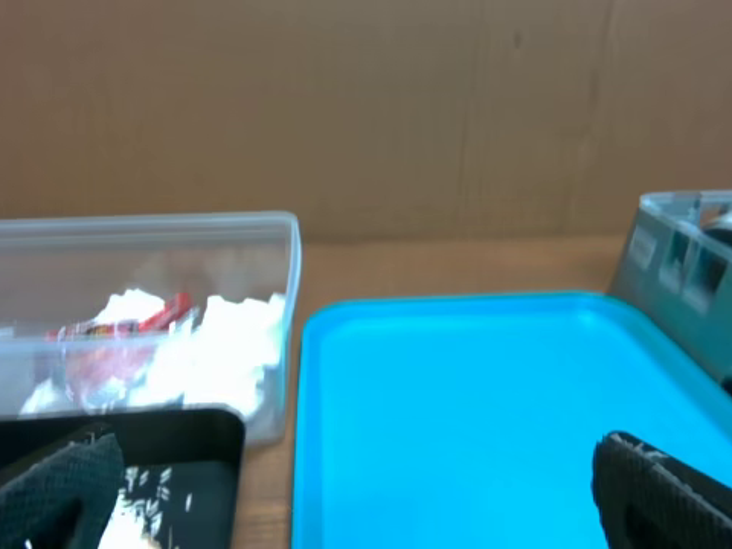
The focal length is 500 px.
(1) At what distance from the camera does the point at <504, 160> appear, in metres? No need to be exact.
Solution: I'd say 0.60 m.
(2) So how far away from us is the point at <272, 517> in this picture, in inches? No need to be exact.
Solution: About 11 in from the camera.
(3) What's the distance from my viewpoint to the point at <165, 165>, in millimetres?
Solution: About 577 mm from the camera.
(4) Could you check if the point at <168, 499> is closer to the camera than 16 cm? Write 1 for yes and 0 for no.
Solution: 0
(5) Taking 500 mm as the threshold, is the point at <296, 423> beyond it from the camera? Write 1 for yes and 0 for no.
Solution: 0
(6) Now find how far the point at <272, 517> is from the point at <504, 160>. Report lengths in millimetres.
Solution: About 473 mm.
